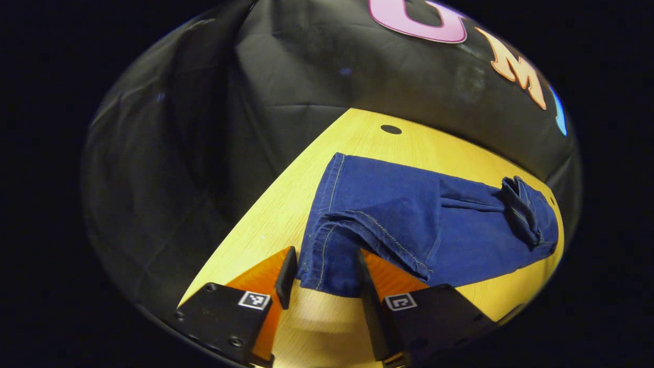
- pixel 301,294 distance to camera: 110 mm
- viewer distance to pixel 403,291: 64 mm
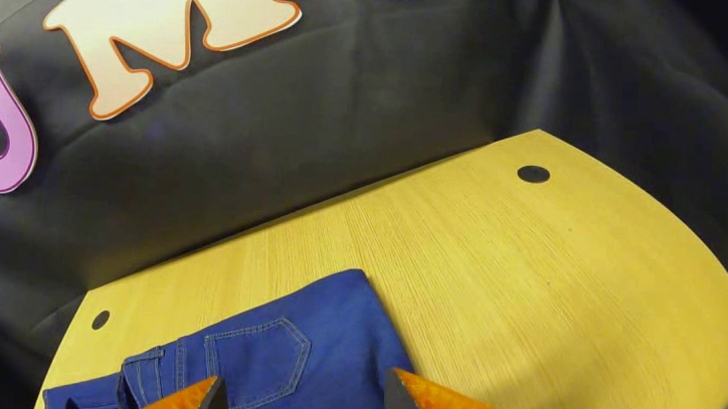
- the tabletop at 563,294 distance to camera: 305 mm
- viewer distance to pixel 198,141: 453 mm
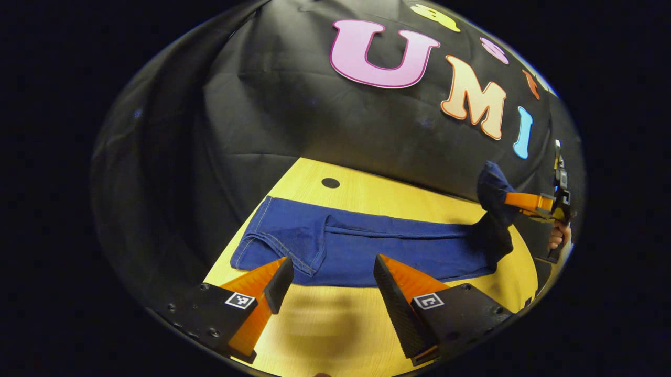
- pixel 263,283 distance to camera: 86 mm
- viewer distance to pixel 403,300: 69 mm
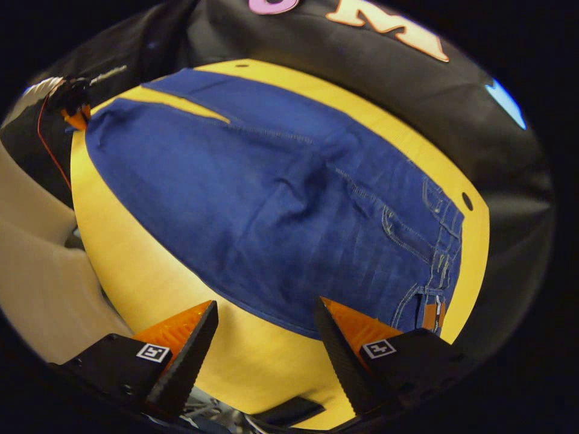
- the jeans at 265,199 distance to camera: 218 mm
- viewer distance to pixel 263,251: 193 mm
